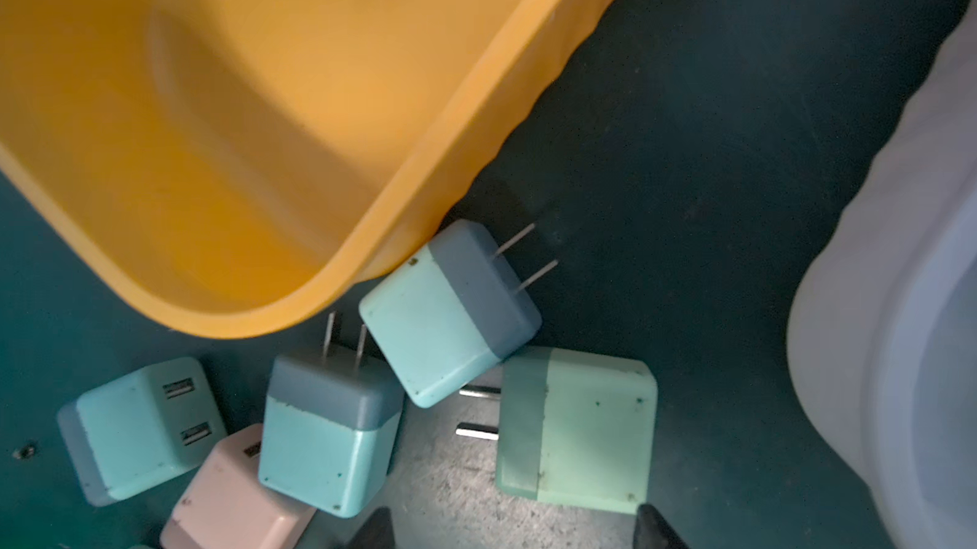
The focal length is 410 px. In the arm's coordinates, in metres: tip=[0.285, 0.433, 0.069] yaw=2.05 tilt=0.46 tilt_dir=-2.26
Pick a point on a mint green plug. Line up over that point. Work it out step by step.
Mint green plug: pixel (577, 430)
Spot straight below the gripper: (540, 483)
Offset right in the picture: about 0.010 m
Offset up in the picture: about 0.016 m
Picture right, in the arm's axes = (cos(yaw), sin(yaw)) = (cos(2.05), sin(2.05)) = (-0.461, 0.887)
Picture up, in the arm's axes = (-sin(yaw), cos(yaw)) = (-0.887, -0.461)
Move = offset right * picture right + offset up * picture up = 0.010 * (-0.461, 0.887) + 0.016 * (-0.887, -0.461) = (-0.019, 0.001) m
Goal = tip + move = (0.285, 0.433) + (-0.019, 0.001) = (0.266, 0.434) m
Distance to move = sqrt((-0.019)^2 + 0.001^2) = 0.019 m
Lined up before moving (within 0.02 m)? 0.019 < 0.02, so yes
